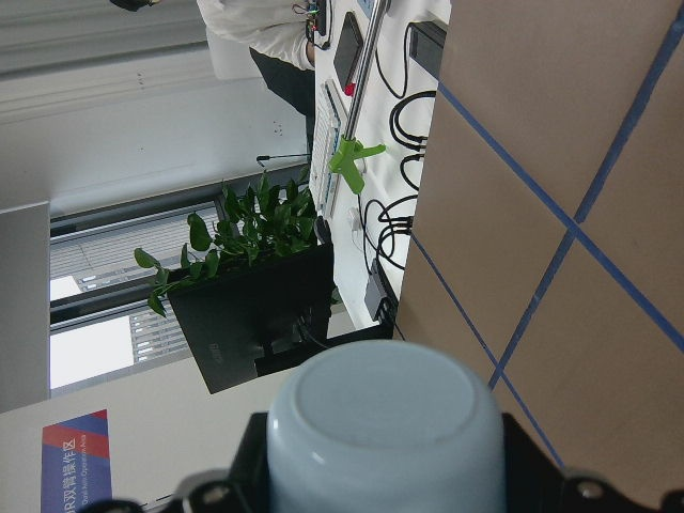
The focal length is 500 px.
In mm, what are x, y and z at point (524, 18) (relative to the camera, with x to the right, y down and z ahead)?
(146, -193, 403)

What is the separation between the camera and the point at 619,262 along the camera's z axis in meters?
0.376

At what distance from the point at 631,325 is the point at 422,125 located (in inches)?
17.66

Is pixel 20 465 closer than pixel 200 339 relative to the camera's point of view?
No

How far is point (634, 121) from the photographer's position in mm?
333

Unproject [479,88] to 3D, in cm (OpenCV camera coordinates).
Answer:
(13.2, -16.4, 48.5)

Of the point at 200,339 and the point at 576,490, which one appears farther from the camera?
the point at 200,339

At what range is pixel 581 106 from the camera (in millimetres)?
372

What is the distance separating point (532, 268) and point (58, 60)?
3486mm

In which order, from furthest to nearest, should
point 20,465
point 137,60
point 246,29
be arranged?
1. point 137,60
2. point 20,465
3. point 246,29

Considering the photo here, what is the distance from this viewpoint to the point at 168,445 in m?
2.336

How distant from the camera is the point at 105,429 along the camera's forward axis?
2.371 meters

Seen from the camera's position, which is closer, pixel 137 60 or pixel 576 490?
pixel 576 490

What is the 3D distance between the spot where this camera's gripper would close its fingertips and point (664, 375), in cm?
30.4

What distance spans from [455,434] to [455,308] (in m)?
0.570

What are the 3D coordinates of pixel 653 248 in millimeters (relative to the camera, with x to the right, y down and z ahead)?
(215, -6, 344)

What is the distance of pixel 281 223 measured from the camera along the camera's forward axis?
295.4 centimetres

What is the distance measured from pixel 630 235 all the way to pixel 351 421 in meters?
0.327

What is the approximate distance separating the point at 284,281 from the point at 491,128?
567 millimetres

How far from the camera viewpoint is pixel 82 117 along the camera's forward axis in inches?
129.50

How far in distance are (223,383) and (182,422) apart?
1427 millimetres

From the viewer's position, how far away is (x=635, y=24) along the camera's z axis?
1.026 ft

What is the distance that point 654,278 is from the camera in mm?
350

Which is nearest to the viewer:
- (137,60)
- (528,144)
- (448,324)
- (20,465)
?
(528,144)

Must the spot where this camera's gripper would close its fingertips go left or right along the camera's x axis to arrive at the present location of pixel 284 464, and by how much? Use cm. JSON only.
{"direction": "left", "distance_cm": 2.5}

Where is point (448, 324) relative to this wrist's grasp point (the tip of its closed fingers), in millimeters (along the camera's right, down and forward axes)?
(134, 38, 538)

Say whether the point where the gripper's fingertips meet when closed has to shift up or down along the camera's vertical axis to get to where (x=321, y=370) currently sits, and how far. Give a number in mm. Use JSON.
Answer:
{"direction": "up", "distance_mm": 28}
